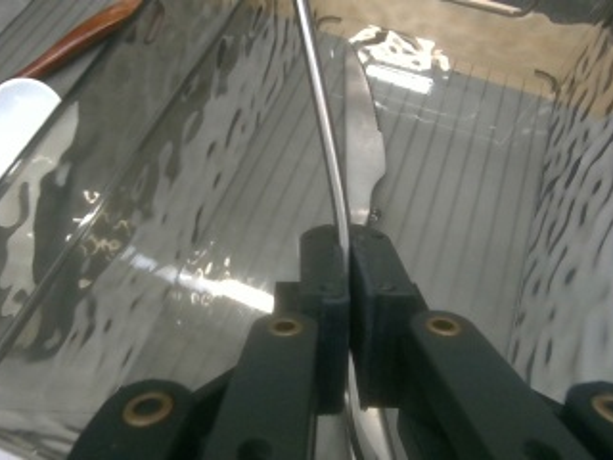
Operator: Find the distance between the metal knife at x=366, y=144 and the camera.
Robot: 22.3 centimetres
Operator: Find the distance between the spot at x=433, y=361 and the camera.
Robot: 6.2 centimetres
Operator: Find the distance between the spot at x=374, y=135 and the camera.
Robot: 22.5 centimetres
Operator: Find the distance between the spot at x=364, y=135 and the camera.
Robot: 22.5 centimetres
